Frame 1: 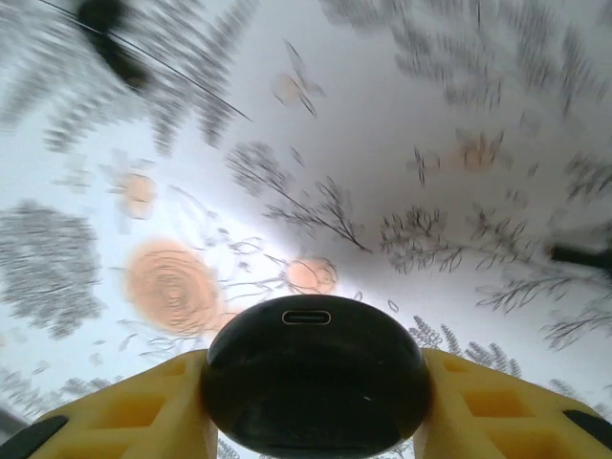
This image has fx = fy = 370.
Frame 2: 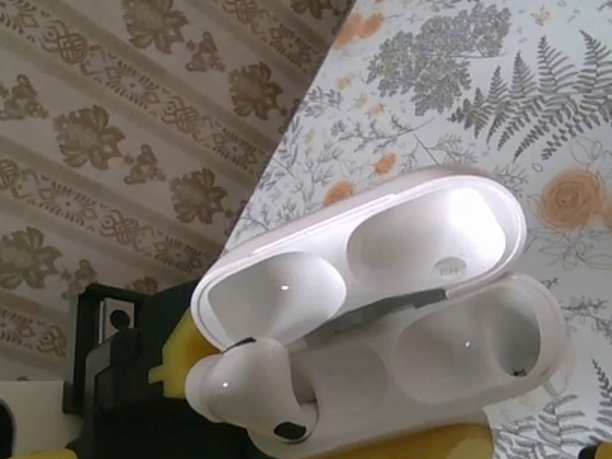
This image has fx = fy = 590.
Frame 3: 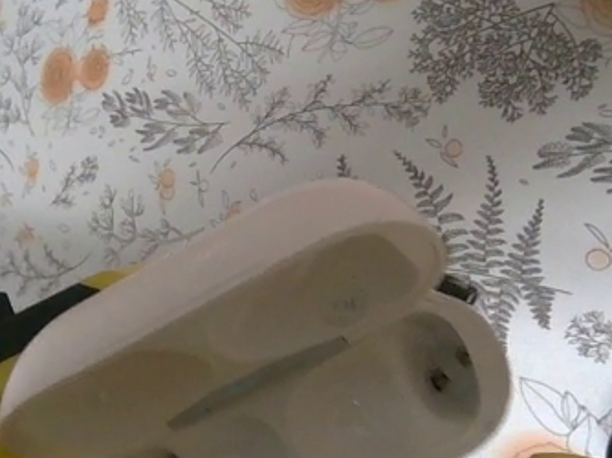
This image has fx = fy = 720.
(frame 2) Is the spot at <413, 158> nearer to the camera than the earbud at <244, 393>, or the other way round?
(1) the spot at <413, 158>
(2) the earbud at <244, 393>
(2) the earbud at <244, 393>
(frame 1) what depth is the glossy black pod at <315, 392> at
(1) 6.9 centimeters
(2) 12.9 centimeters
(1) 6.9 centimeters
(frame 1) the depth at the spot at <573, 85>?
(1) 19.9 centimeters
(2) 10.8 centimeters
(2) 10.8 centimeters
